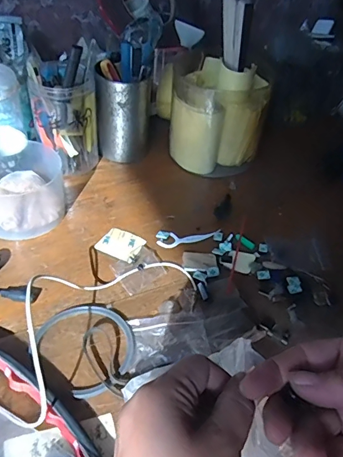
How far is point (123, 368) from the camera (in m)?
0.373
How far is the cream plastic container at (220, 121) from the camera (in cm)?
56.8
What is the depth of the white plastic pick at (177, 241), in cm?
48.4
